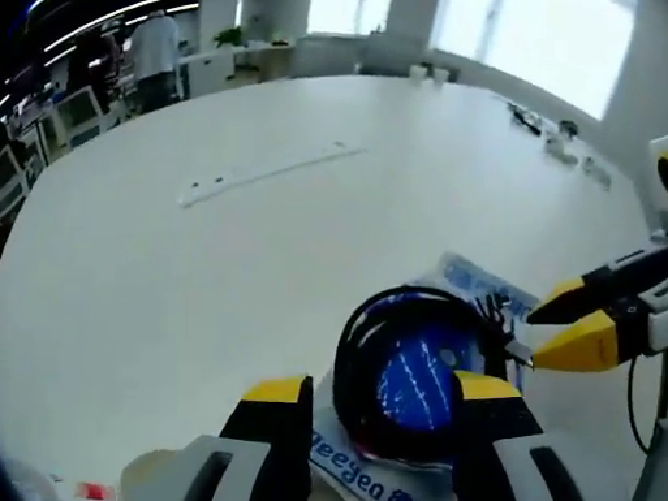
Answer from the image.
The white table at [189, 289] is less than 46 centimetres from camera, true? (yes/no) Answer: yes
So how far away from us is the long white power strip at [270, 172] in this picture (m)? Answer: 0.35 metres or so.
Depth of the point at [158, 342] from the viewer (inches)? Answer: 7 inches, roughly.
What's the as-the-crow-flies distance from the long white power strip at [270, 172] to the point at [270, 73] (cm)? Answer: Around 330 centimetres, point to point.
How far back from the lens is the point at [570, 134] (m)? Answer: I'd say 0.93 metres.
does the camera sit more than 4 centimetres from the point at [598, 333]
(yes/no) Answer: yes
